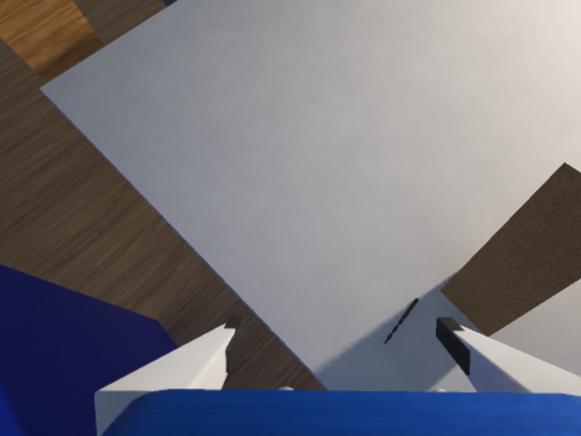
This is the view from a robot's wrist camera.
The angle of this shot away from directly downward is 30 deg.
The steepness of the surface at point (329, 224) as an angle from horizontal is 0 deg.
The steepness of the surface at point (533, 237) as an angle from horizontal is 71 deg.
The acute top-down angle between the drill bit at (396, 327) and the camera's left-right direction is 47 deg.
